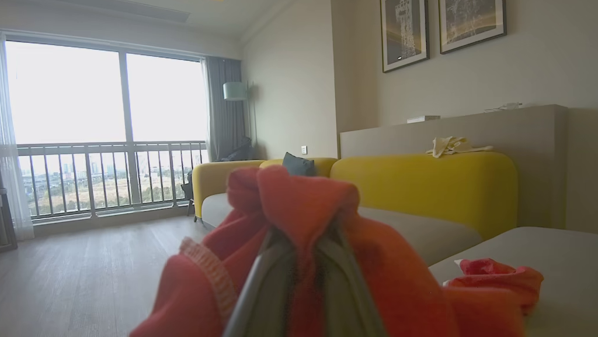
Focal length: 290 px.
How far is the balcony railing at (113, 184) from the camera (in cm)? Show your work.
Actual size ≈ 73.3 cm
Edges: (112, 143), (114, 209)
Size in pixels = √((114 - 112)² + (209 - 143)²) = 66 px
Depth = focal length · actual size / size in pixels = 290 · 73.3 / 66 = 322.1 cm
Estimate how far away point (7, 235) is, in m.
2.261
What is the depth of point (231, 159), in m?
3.376
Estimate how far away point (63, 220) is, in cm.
276.5
